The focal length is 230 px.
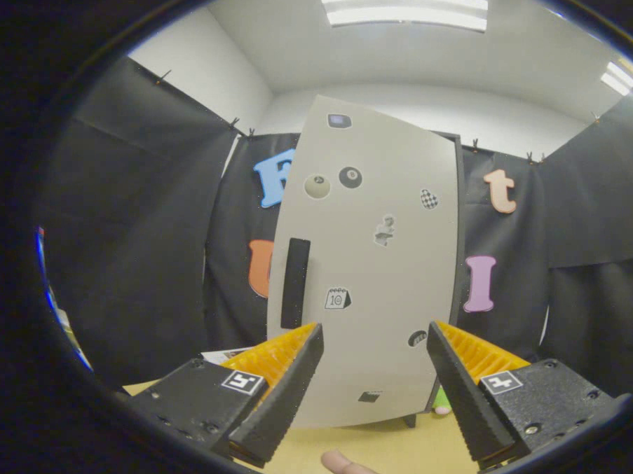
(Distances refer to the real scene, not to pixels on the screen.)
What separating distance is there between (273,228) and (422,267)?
0.847 meters

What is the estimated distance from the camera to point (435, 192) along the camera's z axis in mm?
410

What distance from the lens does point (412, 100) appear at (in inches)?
55.89

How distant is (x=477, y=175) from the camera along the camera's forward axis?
0.890m

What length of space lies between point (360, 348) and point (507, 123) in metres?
2.075

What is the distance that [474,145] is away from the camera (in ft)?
3.000

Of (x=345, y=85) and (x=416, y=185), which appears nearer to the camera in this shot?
(x=416, y=185)

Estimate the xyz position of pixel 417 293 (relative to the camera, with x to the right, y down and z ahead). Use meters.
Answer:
(0.185, 0.125, 0.383)

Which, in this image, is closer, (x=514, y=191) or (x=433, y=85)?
(x=514, y=191)

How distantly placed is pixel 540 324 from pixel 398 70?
2.429 m

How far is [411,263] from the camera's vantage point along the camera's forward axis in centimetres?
38.4

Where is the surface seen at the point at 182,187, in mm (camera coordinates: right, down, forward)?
(-684, -266, 945)

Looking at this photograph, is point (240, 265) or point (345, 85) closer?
point (240, 265)

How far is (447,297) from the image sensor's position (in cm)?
39.9

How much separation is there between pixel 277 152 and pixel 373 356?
3.793ft

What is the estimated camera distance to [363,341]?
346 millimetres

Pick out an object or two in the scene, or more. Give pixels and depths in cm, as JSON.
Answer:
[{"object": "shut cabinet door", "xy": [364, 262], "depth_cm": 35.9}]

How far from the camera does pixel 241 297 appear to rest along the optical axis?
1.095 metres
